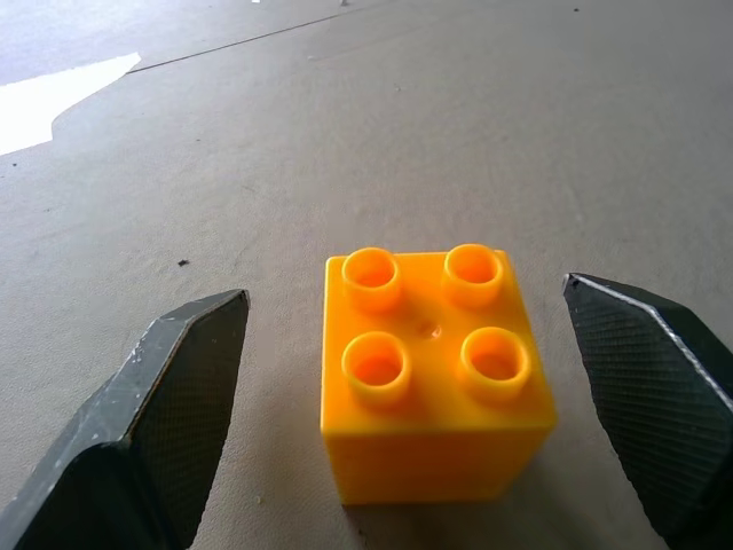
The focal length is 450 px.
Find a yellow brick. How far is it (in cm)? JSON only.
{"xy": [432, 371], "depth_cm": 7.2}
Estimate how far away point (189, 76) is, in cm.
20.8
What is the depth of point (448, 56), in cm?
21.0
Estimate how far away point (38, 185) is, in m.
0.159
